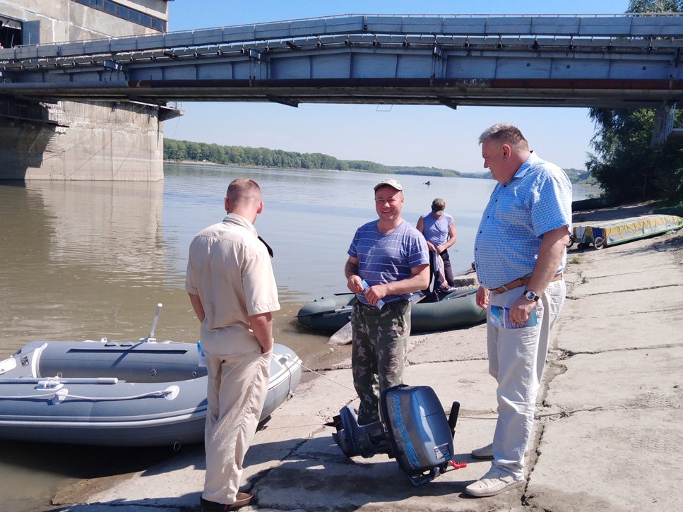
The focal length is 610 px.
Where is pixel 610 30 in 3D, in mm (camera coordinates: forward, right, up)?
(18520, 8192, 6858)

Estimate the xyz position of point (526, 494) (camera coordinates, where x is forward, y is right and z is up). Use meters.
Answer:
(3.09, 0.94, -1.21)

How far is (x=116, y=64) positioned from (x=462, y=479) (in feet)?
89.3

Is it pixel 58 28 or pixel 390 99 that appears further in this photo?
pixel 58 28

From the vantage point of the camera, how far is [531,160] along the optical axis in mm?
3145

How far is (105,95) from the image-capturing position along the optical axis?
99.0ft

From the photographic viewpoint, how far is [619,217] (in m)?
19.3

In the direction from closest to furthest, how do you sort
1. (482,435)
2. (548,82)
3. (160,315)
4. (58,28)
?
(482,435) < (160,315) < (548,82) < (58,28)

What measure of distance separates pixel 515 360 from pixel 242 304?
4.75ft

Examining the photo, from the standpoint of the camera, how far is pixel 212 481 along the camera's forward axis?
11.0 feet

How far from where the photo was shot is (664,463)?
3155 mm

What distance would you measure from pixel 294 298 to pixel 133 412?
7.19 m

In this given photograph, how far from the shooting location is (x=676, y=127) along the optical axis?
22866 millimetres

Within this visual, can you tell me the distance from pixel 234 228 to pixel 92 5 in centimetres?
4534

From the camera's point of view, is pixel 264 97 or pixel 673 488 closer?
pixel 673 488

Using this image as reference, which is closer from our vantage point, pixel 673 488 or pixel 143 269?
pixel 673 488

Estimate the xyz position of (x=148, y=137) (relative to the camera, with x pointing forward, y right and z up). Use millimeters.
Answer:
(50242, -15926, 9801)

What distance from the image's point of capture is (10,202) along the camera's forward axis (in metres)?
26.6

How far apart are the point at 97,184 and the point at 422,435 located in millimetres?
44113

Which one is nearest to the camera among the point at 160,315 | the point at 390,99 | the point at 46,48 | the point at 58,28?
the point at 160,315

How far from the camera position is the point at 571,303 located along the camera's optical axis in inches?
326

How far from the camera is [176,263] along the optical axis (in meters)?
14.9

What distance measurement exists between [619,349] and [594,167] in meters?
29.8
